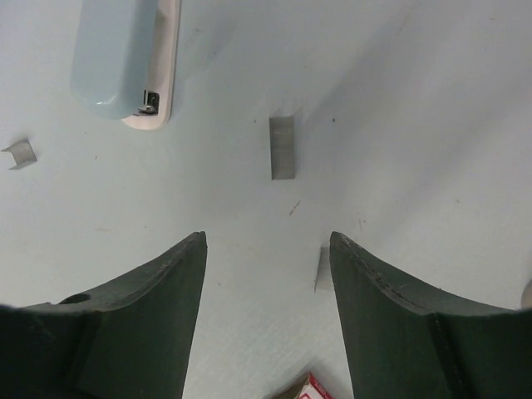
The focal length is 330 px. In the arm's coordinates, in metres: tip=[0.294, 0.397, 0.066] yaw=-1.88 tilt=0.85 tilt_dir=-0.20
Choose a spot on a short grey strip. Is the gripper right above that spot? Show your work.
Short grey strip: pixel (282, 147)
Spot straight below the gripper: (278, 226)
Gap right in the image ~ 0.003 m
Gap up in the image ~ 0.047 m
Image right, in the arm's axes = (cos(yaw), sin(yaw)) = (cos(-1.88), sin(-1.88)) = (-0.304, -0.953)
Image up, in the arm's axes = (-sin(yaw), cos(yaw)) = (0.953, -0.304)
Move = gap right * image right + gap up * image up = 0.003 * (-0.304, -0.953) + 0.047 * (0.953, -0.304) = (0.044, -0.017) m
Goal = tip + move = (0.294, 0.397) + (0.044, -0.017) = (0.338, 0.380) m
Length of the move = sqrt(0.044**2 + (-0.017)**2) = 0.047 m
Lined up (within 0.02 m)? 0.047 >= 0.02, so no
